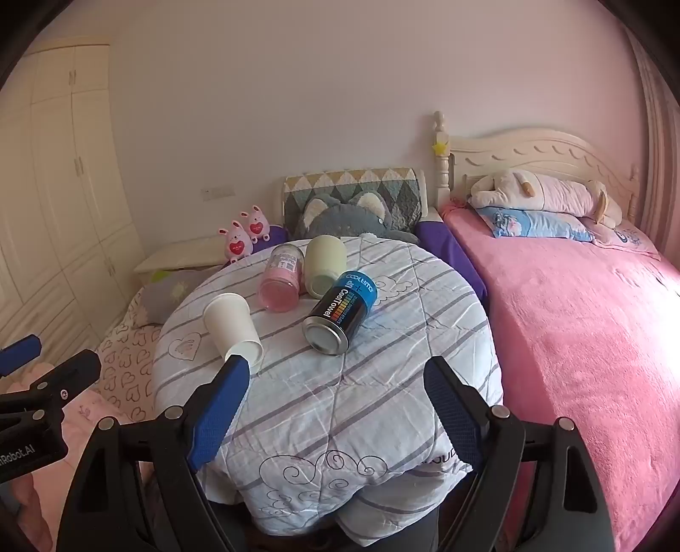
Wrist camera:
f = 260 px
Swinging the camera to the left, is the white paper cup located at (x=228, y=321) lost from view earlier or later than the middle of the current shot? Later
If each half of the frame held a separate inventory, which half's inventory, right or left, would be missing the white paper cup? Right
